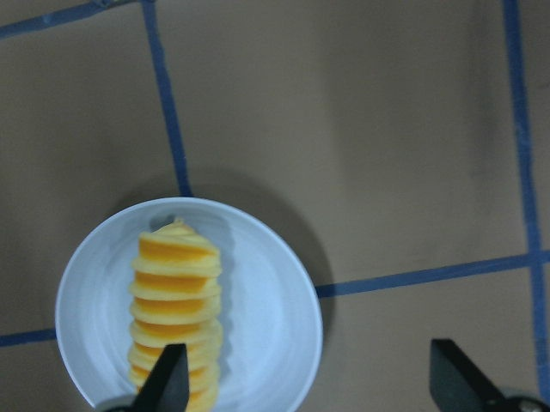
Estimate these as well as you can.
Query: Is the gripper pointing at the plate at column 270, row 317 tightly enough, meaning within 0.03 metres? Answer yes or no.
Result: no
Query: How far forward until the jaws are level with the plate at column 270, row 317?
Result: 5.9 inches
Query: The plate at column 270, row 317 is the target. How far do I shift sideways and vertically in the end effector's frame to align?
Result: left: 0.7 inches, down: 1.8 inches
